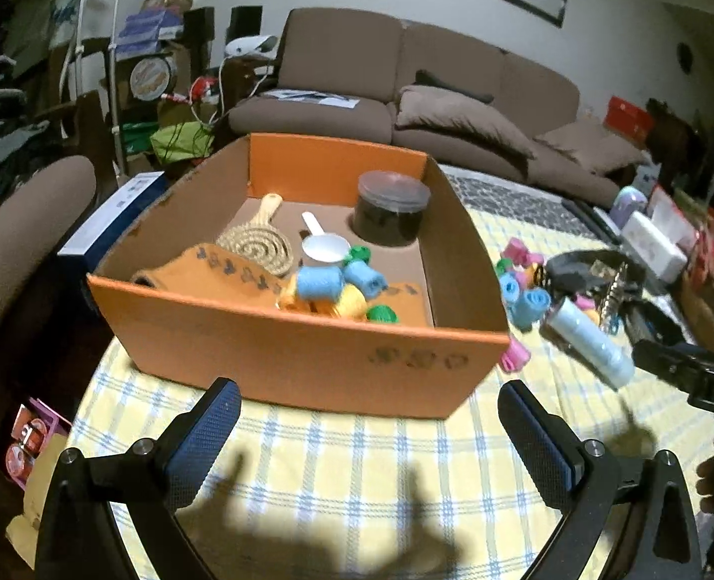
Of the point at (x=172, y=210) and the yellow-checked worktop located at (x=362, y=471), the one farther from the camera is the point at (x=172, y=210).
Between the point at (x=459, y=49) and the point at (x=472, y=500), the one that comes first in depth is the point at (x=472, y=500).
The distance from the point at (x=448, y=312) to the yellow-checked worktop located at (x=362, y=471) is 14.0 cm.
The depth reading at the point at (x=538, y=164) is 103.8 cm.
